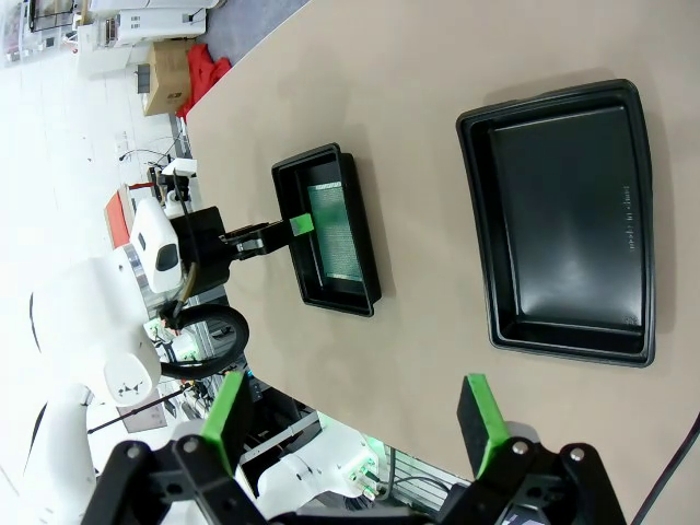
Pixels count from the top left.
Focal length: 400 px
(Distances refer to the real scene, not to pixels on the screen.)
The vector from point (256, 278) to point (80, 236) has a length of 110in.
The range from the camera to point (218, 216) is 16in.
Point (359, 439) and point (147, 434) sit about 103in from each other.
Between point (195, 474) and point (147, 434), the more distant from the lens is point (147, 434).
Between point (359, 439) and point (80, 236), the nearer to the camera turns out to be point (359, 439).
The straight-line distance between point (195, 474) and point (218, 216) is 14in.
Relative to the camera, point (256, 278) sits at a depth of 27in.
